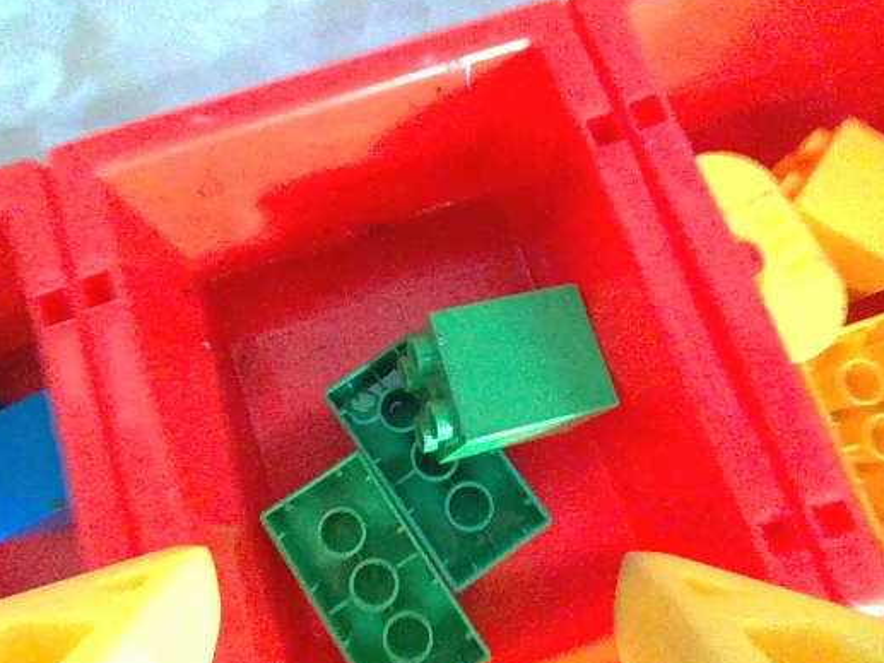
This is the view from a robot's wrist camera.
**Question:** As seen in the frame, on which horizontal side of the yellow brick near <879, 205> are the fingertips?
**Answer:** left

**Question:** Advancing 0.03m: do the gripper fingertips stop short of the blue lego near <5, 453>? Yes or no?
**Answer:** yes

**Question:** How far should the yellow brick near <879, 205> move left/right, up/down and forward/back, in the camera's frame, to reach where the green lego near <406, 636> is? (in metres)
**Answer:** 0.131m left, 0.115m down, 0.009m back

**Question:** Should the gripper translate right or left in the image frame to increase separation from the blue lego near <5, 453>?
**Answer:** right

**Question:** Image-space vertical direction needed to move the blue lego near <5, 453> onto the yellow brick near <879, 205>: up or down?
**Answer:** up

